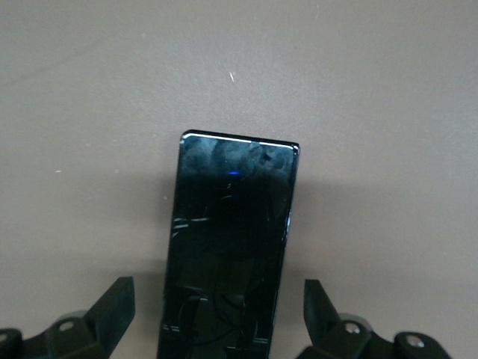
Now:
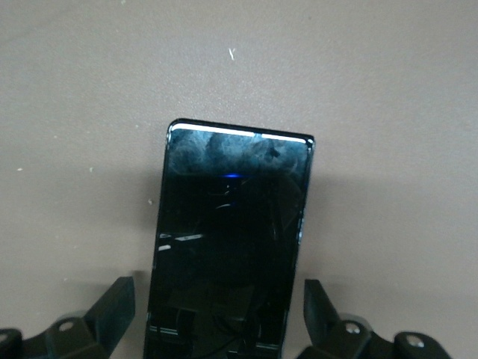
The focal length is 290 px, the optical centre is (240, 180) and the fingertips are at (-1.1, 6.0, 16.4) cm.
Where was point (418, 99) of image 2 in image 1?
[385, 113]
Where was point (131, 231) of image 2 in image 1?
[149, 223]
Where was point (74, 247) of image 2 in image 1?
[101, 235]
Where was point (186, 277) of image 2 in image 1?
[195, 260]
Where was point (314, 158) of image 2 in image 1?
[299, 161]
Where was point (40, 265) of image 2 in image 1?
[71, 252]
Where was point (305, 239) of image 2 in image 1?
[292, 229]
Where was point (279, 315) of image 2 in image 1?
[271, 305]
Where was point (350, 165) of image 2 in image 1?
[329, 167]
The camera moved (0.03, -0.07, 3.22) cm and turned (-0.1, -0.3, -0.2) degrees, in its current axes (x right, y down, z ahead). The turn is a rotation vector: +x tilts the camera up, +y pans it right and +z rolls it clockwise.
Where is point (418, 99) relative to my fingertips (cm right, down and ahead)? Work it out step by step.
Match in image 1: (385, 113)
Lens distortion: small
Without the rotation = (385, 113) rotated by (0.1, 0.3, 0.2) degrees = (387, 113)
Shift in x = 387 - 418 = -31 px
Pixels from centre = 387 - 240 = 147 px
Depth = (focal length * move right - pixels from centre * move ahead) / shift = (290 * 0.03 - 147 * 3.22) / (-31) = (8.7 - 473.34) / (-31) = -464.64 / (-31) = 15.0 cm
Right of the camera = (x - centre x) * depth / focal length = (418 - 240) * 15.0 / 290 = 9.2 cm
Down from the camera = (y - centre y) * depth / focal length = (99 - 180) * 15.0 / 290 = -4.2 cm
From the fingertips = (right, down, depth) - fingertips = (9.2, -4.2, 15.0) - (-1.1, 6.0, 16.4) = (10.3, -10.2, -1.4) cm
Between the fingers? no
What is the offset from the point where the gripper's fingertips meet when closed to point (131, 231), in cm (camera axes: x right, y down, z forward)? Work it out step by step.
Match in image 1: (149, 223)
Lens distortion: small
Without the rotation = (149, 223) rotated by (0.1, 0.3, 0.2) degrees = (151, 222)
Shift in x = 151 - 131 = 20 px
Pixels from centre = 151 - 240 = -89 px
Depth = (focal length * move right - pixels from centre * move ahead) / shift = (290 * 0.03 - (-89) * 3.22) / 20 = (8.7 - (-286.58)) / 20 = 295.28 / 20 = 14.8 cm
Right of the camera = (x - centre x) * depth / focal length = (131 - 240) * 14.8 / 290 = -5.6 cm
Down from the camera = (y - centre y) * depth / focal length = (231 - 180) * 14.8 / 290 = 2.6 cm
From the fingertips = (right, down, depth) - fingertips = (-5.6, 2.6, 14.8) - (-1.1, 6.0, 16.4) = (-4.5, -3.4, -1.6) cm
Between the fingers? no
